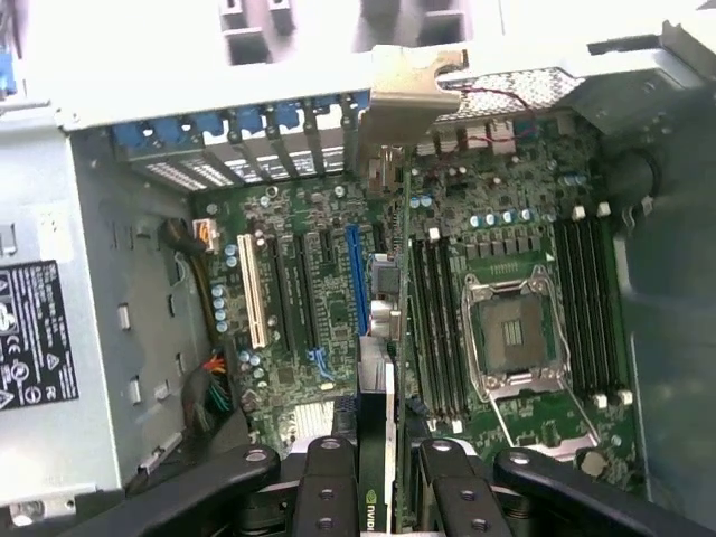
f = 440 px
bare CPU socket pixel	(x=515, y=329)
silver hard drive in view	No
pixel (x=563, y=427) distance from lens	35.3 cm
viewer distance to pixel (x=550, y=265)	35.1 cm
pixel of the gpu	(x=375, y=420)
